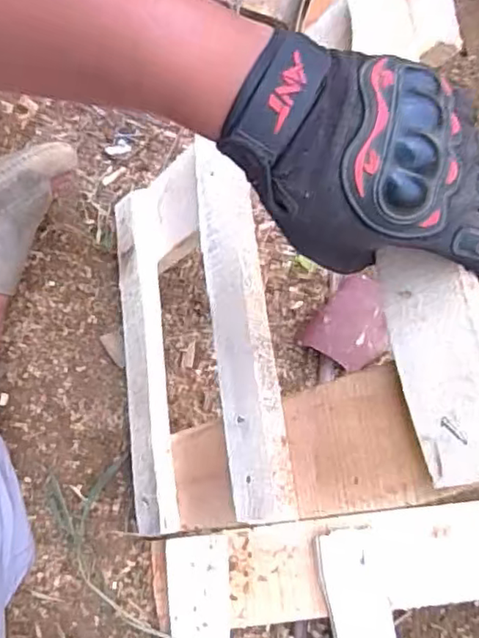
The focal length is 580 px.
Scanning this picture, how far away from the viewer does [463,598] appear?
536mm

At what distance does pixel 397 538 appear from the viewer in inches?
21.78

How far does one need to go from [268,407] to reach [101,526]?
9.55 inches

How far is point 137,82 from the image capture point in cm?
28.9

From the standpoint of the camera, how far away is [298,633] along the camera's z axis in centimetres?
55.1

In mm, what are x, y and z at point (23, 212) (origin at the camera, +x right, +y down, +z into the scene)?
(-199, -94, 532)

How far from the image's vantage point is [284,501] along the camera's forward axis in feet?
1.319

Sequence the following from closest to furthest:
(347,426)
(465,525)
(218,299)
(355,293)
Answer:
(347,426), (218,299), (465,525), (355,293)

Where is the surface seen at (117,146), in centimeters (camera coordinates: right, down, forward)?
(-14.6, -19.9, 70.1)

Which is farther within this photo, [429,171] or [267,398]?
[267,398]

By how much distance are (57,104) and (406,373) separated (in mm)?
544

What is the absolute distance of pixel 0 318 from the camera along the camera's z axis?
0.534 meters

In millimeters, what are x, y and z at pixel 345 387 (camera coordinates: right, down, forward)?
(70, 48, 392)

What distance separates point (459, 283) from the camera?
0.322 meters

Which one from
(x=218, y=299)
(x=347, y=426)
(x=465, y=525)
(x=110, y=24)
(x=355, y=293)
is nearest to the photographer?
(x=110, y=24)

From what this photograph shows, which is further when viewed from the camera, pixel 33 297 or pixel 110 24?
pixel 33 297

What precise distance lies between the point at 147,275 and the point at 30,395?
169 millimetres

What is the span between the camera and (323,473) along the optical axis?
0.396 meters

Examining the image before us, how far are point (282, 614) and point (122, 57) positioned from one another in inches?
18.94

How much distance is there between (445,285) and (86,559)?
1.343 feet

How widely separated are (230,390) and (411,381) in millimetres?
156

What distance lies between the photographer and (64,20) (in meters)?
0.277

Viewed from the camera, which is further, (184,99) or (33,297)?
(33,297)
